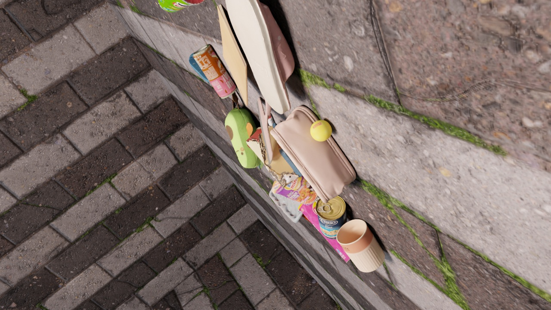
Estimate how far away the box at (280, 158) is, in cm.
95.4
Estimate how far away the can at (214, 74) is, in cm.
111.7
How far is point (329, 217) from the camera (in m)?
0.991
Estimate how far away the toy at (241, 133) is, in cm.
122.6
